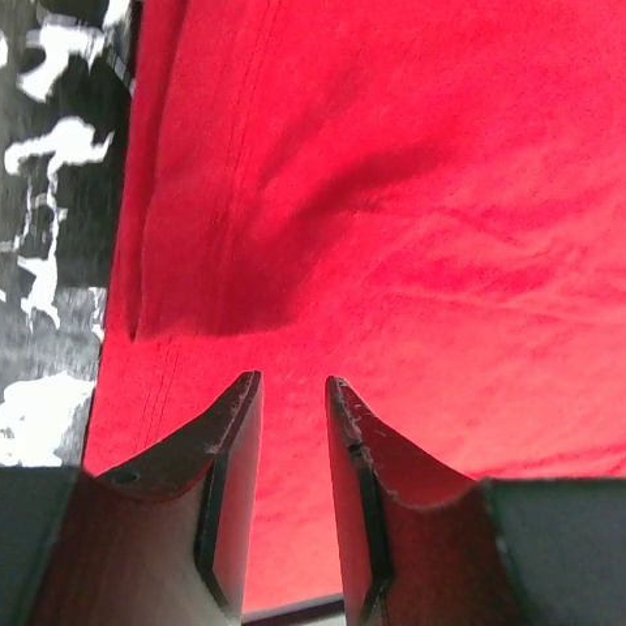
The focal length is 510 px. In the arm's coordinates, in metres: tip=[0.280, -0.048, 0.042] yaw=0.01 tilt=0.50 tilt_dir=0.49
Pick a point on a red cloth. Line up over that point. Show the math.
Red cloth: at (432, 202)
Where the gripper would land: (255, 328)
Error right in the image ~ 0.060 m
Error up in the image ~ 0.036 m
Image right, in the arm's axes = (cos(yaw), sin(yaw)) = (cos(0.01), sin(0.01)) = (1.000, 0.010)
Image up, in the arm's axes = (-sin(yaw), cos(yaw)) = (-0.010, 1.000)
Move = error right * image right + error up * image up = 0.060 * (1.000, 0.010) + 0.036 * (-0.010, 1.000) = (0.060, 0.037) m
Goal = tip + move = (0.280, -0.048) + (0.060, 0.037) = (0.340, -0.011) m
Length of the move = sqrt(0.060**2 + 0.037**2) = 0.070 m
Lined up already (within 0.02 m)? 0.070 >= 0.02, so no
